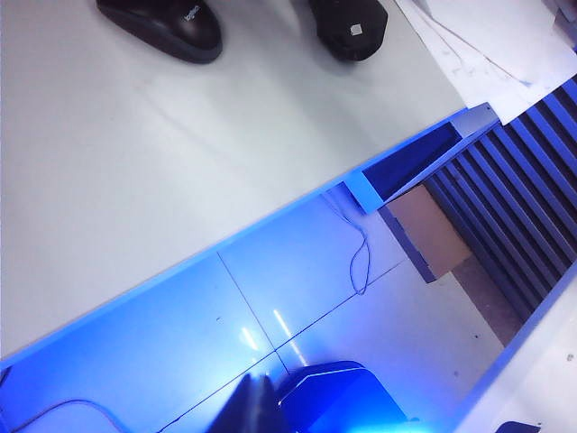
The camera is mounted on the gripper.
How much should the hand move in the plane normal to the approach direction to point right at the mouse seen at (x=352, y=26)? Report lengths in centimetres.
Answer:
6.0cm right and 4.8cm up
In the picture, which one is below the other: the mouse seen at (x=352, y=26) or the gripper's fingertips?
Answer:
the gripper's fingertips
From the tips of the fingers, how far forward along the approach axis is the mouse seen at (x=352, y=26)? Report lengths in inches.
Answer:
14.7in
